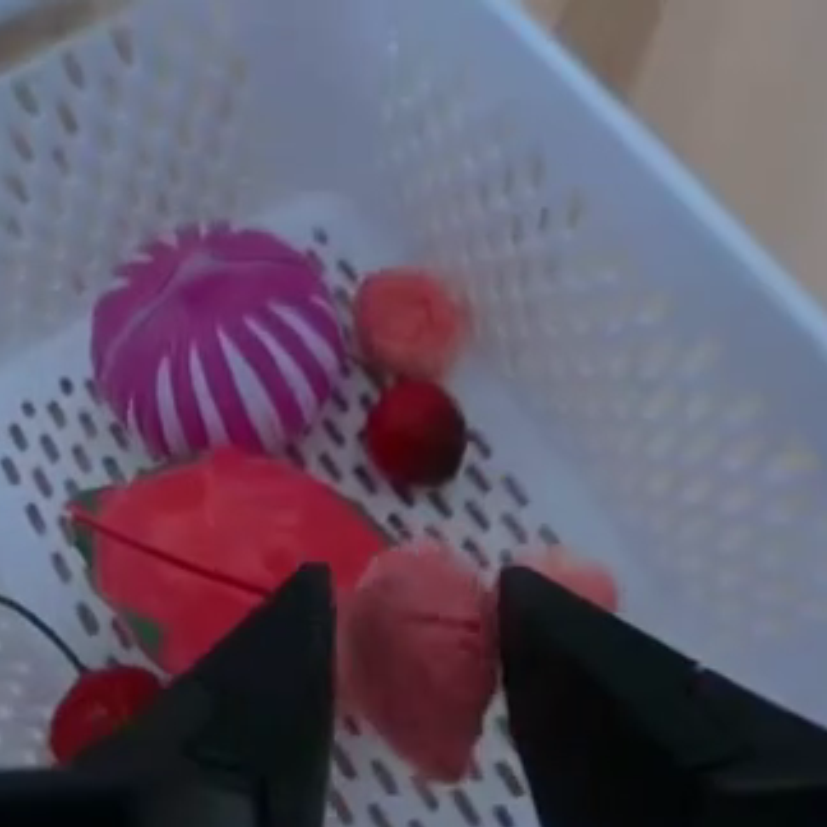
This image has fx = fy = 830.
### Pick whichever of the red strawberry at (223, 542) and the purple striped ball at (215, 338) is closer to the fingertips. Reply in plain English.
The red strawberry is nearest.

